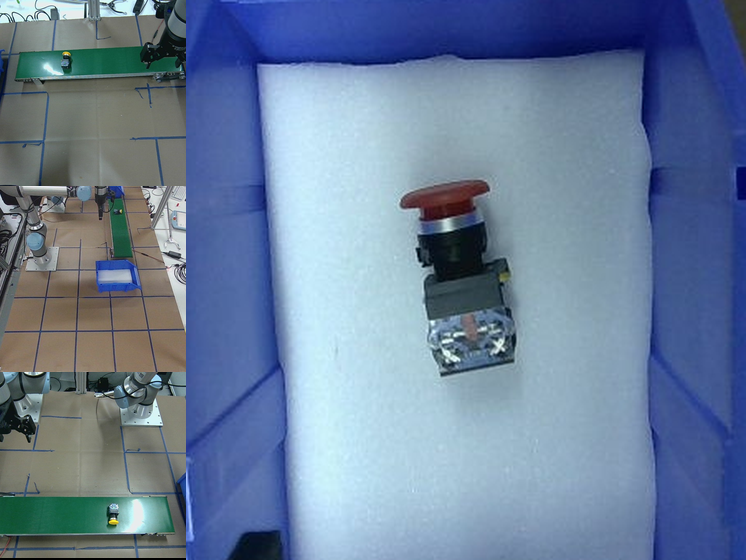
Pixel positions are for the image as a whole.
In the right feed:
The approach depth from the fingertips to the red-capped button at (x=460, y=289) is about one hundred sixty-one millimetres.
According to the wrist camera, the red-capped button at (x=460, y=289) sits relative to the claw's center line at thirty-two millimetres up.
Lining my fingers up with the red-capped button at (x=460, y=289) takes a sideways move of fifteen millimetres left.
